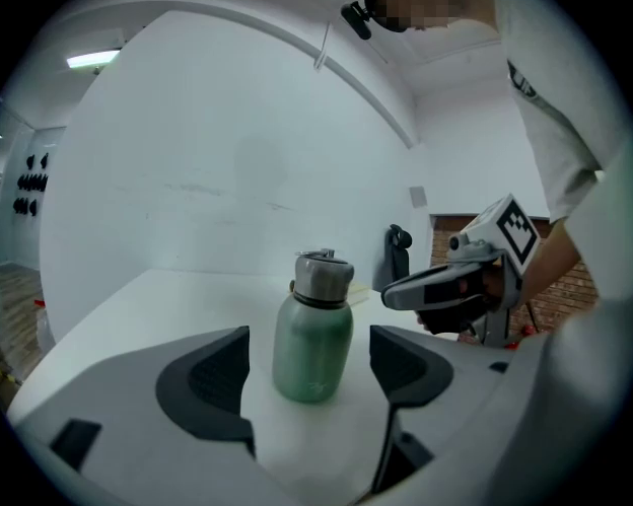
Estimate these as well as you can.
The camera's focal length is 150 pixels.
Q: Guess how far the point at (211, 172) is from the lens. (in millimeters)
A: The camera is 437 mm from the point at (211, 172).
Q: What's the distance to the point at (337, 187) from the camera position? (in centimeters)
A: Close to 78.1 cm.
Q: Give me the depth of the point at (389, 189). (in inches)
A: The point at (389, 189) sits about 43.7 in away.
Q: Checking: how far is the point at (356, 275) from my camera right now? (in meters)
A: Roughly 0.951 m from the viewpoint.
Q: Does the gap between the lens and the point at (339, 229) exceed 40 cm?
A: yep
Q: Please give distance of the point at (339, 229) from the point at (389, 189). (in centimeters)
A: approx 66.6 cm
